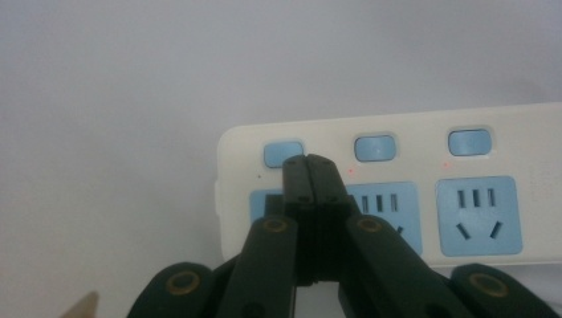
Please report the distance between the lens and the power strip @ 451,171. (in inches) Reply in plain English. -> The power strip @ 451,171 lies at roughly 5.1in from the camera.
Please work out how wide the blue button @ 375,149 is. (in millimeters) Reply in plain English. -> From the image, the width of the blue button @ 375,149 is estimated at 11mm.
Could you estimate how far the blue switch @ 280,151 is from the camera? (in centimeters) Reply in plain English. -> The blue switch @ 280,151 lies at roughly 13.7cm from the camera.
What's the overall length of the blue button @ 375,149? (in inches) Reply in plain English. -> In the real world, the longest dimension of the blue button @ 375,149 is about 0.7in.
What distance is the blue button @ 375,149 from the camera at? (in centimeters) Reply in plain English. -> In this image, the depth of the blue button @ 375,149 is roughly 13.3cm.
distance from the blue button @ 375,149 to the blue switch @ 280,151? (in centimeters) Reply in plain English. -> A straight line from the blue button @ 375,149 to the blue switch @ 280,151 would be 4.4cm long.
